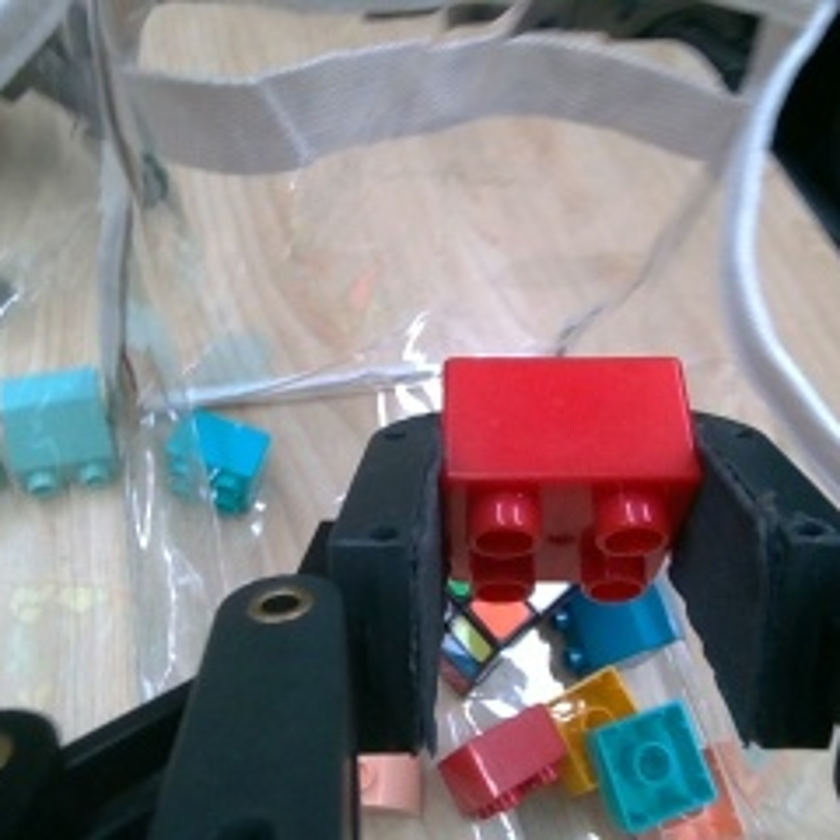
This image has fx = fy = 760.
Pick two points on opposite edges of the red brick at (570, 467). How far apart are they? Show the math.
Physical size ≈ 3.0 cm
Edges: (570, 358), (570, 582)
Apparent size = 582 - 358 = 224 px
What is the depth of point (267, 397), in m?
0.318
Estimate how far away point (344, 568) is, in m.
0.070
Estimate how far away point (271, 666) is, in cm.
5.9
